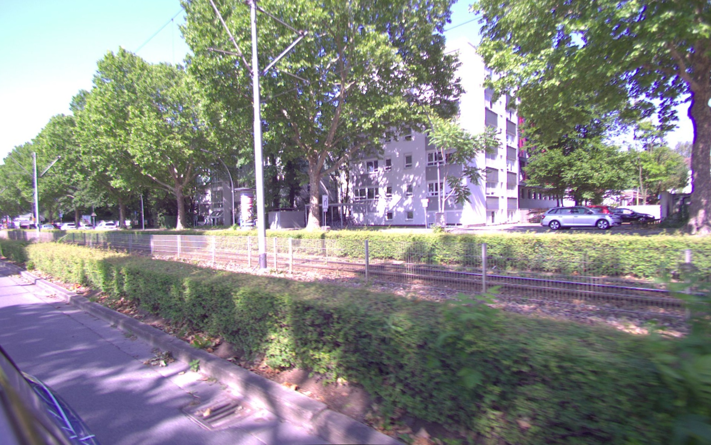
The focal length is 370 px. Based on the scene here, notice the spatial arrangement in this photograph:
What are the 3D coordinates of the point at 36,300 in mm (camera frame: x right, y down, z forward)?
(-6832, 1685, 8043)

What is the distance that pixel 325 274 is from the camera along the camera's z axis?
9.73 meters

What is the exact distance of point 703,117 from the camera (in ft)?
49.9

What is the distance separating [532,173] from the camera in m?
39.7

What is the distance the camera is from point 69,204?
78.6m

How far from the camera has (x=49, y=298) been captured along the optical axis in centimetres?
818

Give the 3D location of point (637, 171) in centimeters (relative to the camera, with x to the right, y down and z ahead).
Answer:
(3190, -538, 4096)

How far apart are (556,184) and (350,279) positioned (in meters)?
40.8

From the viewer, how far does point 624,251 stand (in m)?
7.44

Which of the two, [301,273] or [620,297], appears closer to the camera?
[620,297]

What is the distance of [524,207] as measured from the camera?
48.9 metres

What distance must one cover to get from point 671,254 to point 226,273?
10183mm

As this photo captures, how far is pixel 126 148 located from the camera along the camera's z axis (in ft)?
133

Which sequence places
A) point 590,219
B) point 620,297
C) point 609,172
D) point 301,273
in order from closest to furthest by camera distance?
point 620,297 → point 301,273 → point 590,219 → point 609,172

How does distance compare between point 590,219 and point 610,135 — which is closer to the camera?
point 590,219

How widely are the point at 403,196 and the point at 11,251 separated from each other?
100.0 feet

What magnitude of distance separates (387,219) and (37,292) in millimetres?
33471

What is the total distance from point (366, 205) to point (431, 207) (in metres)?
6.41

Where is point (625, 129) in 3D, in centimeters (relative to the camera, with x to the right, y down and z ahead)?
(2927, -939, 3925)

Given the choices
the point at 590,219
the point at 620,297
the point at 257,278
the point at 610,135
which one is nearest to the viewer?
the point at 620,297

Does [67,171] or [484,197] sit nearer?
[484,197]

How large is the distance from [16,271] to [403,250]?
12648 mm

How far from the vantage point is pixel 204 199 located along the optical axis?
214 ft
